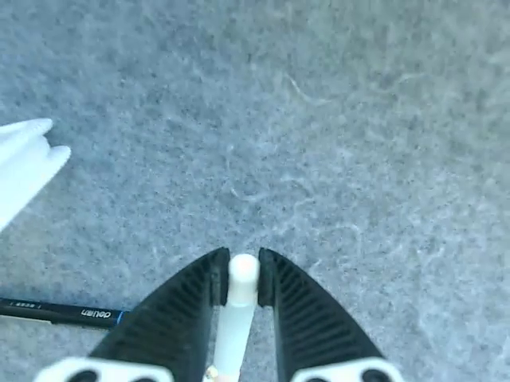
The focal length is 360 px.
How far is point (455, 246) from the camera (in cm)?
17.3
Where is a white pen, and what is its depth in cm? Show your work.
Location: (230, 325)
Endpoints: (219, 315), (251, 322)
Apparent size = √((251 - 219)² + (322 - 315)²) = 33 px
True size ≈ 1.3 cm
Distance from the camera = focal length × true size / apparent size = 360 × 1.3 / 33 = 14.2 cm
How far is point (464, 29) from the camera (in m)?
0.157
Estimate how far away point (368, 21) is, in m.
0.159
